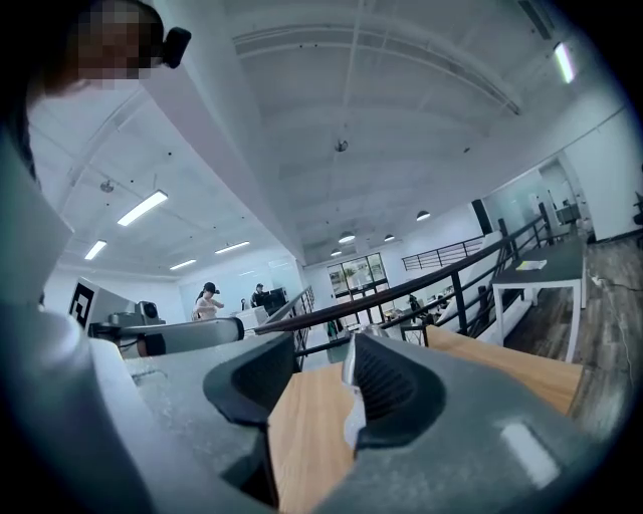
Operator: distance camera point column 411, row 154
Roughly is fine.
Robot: 3.1 m
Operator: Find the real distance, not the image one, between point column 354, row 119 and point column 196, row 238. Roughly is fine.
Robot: 5.7 m
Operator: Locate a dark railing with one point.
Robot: column 420, row 283
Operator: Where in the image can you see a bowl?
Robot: can't see any bowl
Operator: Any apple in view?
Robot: no
